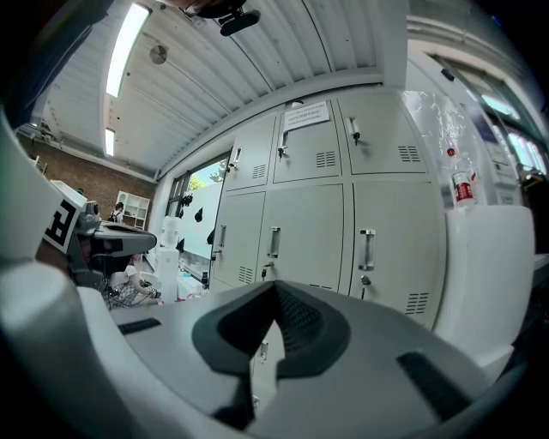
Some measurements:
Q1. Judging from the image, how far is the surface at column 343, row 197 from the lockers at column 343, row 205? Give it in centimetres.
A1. 2.5 centimetres

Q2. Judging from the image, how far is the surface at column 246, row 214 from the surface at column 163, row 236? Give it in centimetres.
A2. 176.4 centimetres

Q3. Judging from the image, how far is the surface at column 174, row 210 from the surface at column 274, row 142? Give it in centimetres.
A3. 343.7 centimetres

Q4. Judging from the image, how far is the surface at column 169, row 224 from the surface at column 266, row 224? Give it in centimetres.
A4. 185.1 centimetres

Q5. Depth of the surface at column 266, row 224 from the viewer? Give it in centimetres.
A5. 48.5 centimetres

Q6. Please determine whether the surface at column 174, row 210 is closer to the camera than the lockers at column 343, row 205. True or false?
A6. false

